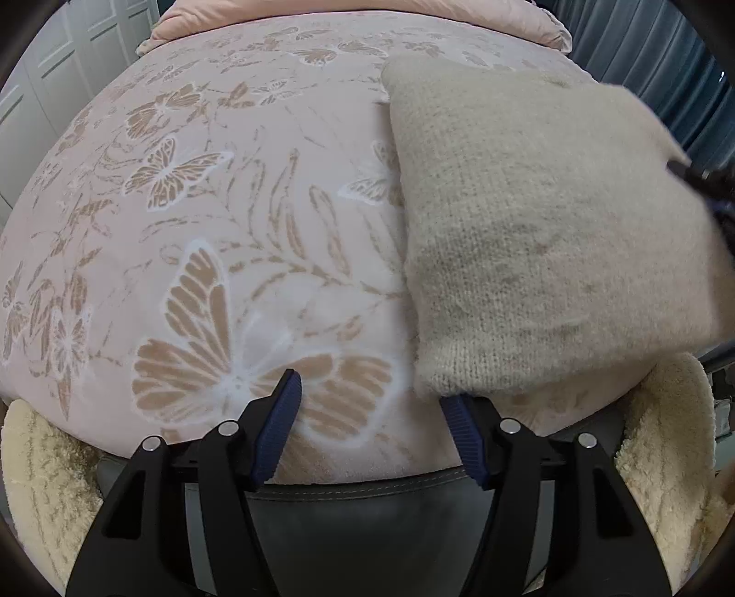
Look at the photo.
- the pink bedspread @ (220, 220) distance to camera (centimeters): 16.1
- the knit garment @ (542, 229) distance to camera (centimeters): 9.6
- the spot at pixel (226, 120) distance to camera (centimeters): 21.5
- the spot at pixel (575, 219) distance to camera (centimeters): 9.5
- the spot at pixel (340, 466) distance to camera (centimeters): 12.8
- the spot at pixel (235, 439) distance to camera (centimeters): 6.9
